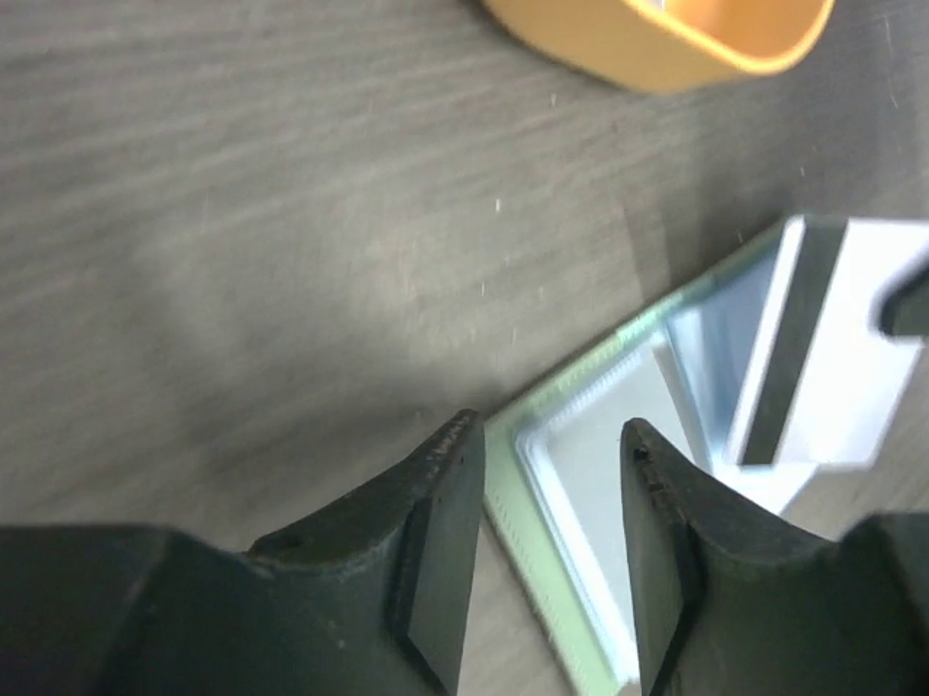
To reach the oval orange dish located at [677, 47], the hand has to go right.
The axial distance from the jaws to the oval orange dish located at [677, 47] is 6cm.
